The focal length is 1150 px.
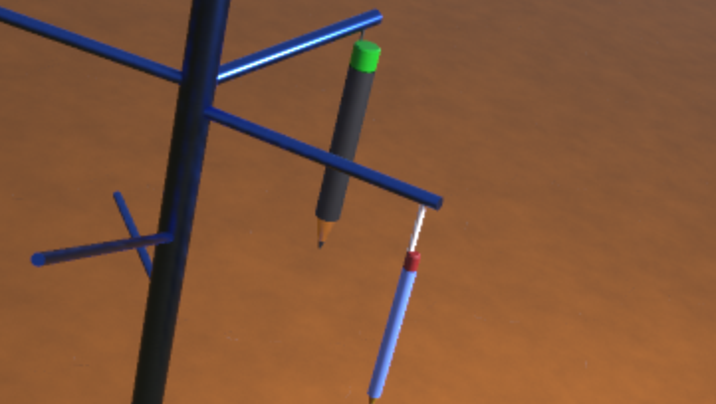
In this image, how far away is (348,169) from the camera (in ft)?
1.855

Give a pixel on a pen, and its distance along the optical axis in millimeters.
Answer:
[393, 325], 580 millimeters

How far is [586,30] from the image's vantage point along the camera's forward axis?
2180 millimetres

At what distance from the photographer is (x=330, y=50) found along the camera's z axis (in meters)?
1.786

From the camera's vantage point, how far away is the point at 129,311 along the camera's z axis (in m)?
1.100

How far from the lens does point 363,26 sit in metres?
0.651

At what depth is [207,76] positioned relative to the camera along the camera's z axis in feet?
1.938

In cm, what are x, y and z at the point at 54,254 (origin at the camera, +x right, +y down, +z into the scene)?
(-11.9, 2.1, 46.9)

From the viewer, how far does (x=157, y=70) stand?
59.3 cm

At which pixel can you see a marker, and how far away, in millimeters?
[346,133], 675 millimeters

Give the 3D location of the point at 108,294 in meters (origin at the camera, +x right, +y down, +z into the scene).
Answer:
(-0.235, 0.088, 1.117)

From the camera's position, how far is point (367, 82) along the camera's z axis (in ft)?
2.170
